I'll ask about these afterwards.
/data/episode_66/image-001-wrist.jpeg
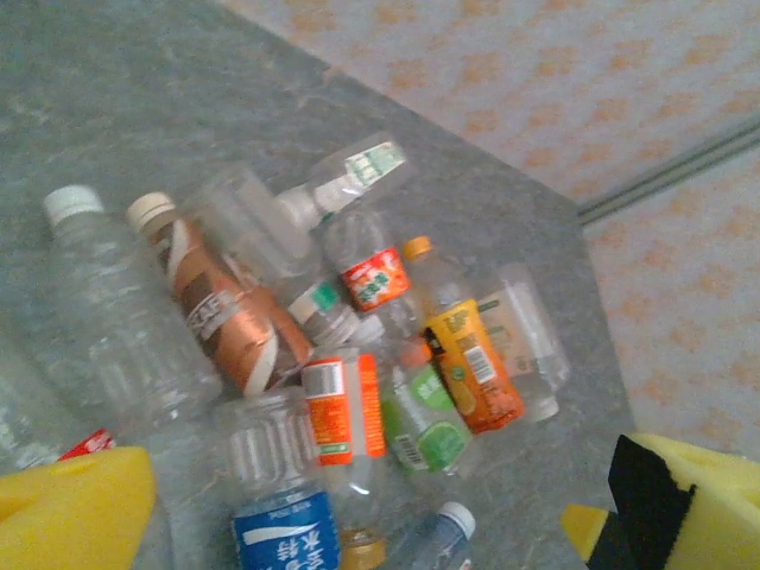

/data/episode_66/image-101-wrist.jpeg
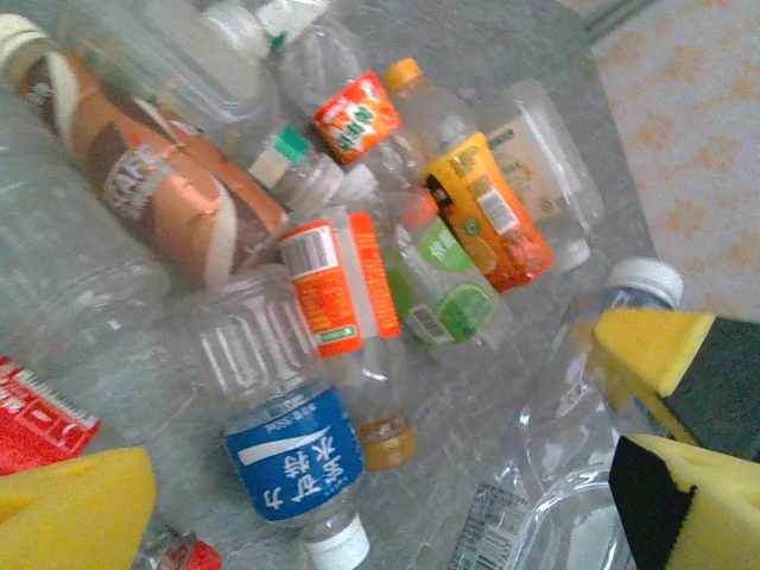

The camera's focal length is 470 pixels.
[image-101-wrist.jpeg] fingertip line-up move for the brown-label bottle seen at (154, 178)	0.11 metres to the left / 0.02 metres up
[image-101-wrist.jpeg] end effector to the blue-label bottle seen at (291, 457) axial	0.09 metres
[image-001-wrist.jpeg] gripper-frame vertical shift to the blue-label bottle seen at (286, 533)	0.18 metres down
